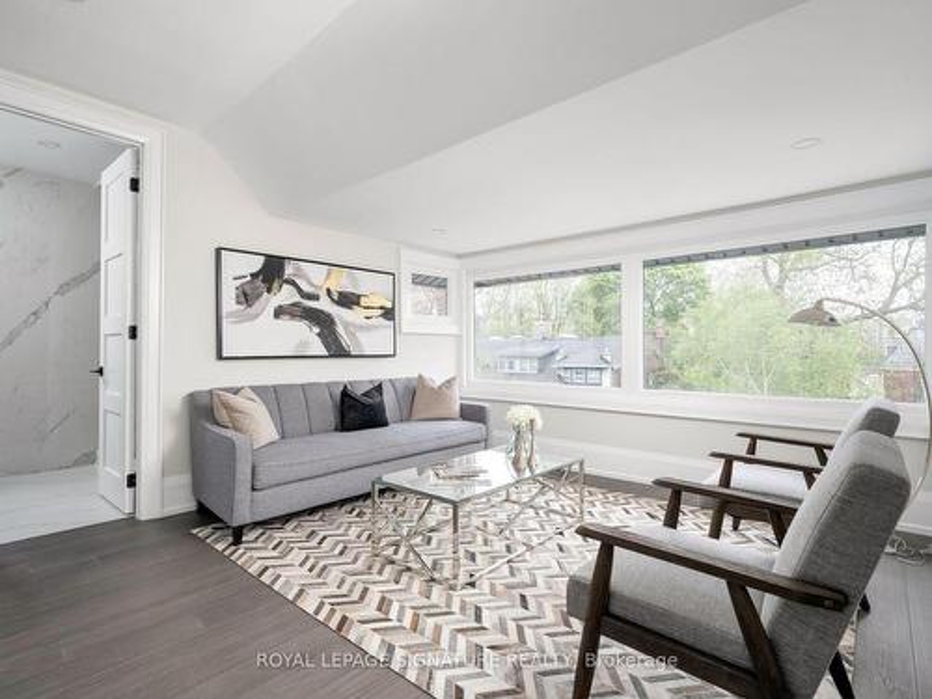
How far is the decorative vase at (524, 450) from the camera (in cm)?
288.8
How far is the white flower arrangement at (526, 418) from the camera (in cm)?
292.0
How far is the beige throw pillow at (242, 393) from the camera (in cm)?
304.2
